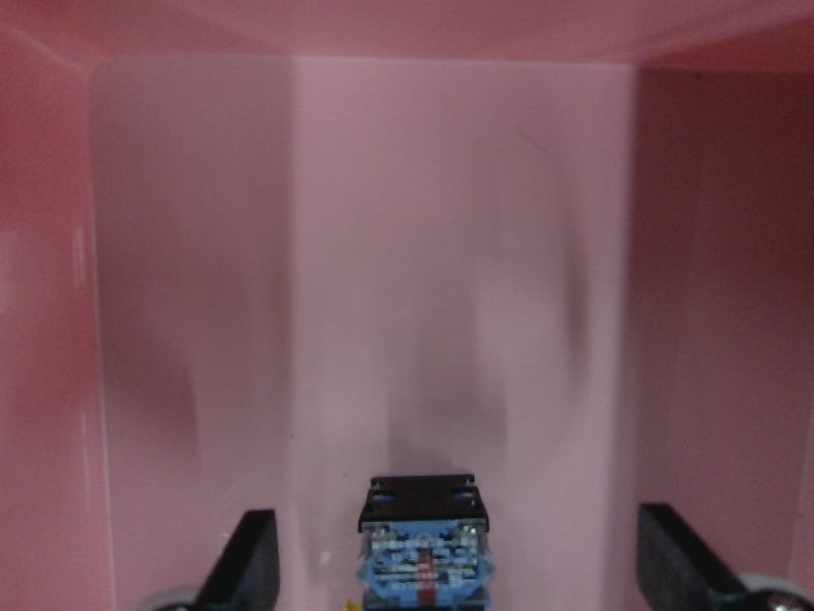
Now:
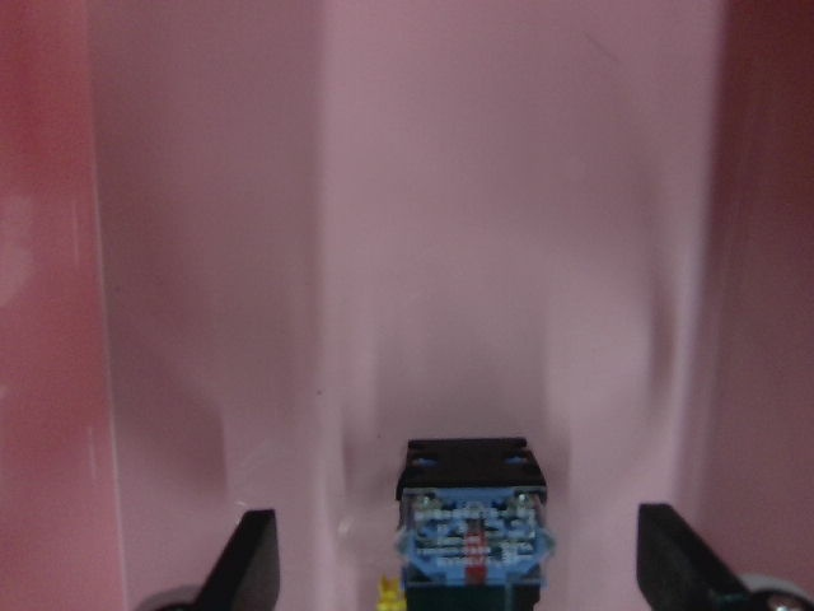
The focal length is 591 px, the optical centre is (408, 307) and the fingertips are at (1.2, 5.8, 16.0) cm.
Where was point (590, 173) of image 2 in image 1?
[526, 246]
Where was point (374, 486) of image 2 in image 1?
[340, 521]
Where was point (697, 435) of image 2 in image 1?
[623, 468]
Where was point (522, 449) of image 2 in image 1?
[469, 485]
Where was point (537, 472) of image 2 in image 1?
[480, 506]
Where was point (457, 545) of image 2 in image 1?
[409, 572]
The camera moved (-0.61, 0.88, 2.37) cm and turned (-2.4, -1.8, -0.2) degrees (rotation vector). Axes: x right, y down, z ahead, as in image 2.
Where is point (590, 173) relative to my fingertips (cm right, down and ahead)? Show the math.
In image 1: (526, 246)
Lens distortion: small
Without the rotation = (526, 246) rotated by (2.4, 1.8, 0.2) degrees = (546, 221)
Parallax in y = 221 - 173 = 48 px
Pixels from centre = 221 - 307 = -86 px
Depth = (focal length · move down - pixels from centre · move ahead) / parallax = (591 · 0.88 - (-86) · 2.37) / 48 = (520.08 - (-203.82)) / 48 = 723.9 / 48 = 15.1 cm
Right of the camera = (x - centre x) · depth / focal length = (590 - 408) · 15.1 / 591 = 4.7 cm
Down from the camera = (y - centre y) · depth / focal length = (173 - 307) · 15.1 / 591 = -3.4 cm
From the fingertips = (right, down, depth) - fingertips = (4.7, -3.4, 15.1) - (1.2, 5.8, 16.0) = (3.5, -9.2, -0.9) cm
Between the fingers? no
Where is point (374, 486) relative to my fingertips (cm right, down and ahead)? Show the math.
In image 1: (340, 521)
Lens distortion: small
Without the rotation = (340, 521) rotated by (2.4, 1.8, 0.2) degrees = (359, 493)
Parallax in x = 359 - 374 = -15 px
Pixels from centre = 359 - 408 = -49 px
Depth = (focal length · move right - pixels from centre · move ahead) / parallax = (591 · (-0.61) - (-49) · 2.37) / (-15) = (-360.51 - (-116.13)) / (-15) = -244.38 / (-15) = 16.3 cm
Right of the camera = (x - centre x) · depth / focal length = (374 - 408) · 16.3 / 591 = -0.9 cm
Down from the camera = (y - centre y) · depth / focal length = (486 - 307) · 16.3 / 591 = 4.9 cm
From the fingertips = (right, down, depth) - fingertips = (-0.9, 4.9, 16.3) - (1.2, 5.8, 16.0) = (-2.1, -0.9, 0.3) cm
Between the fingers? maybe
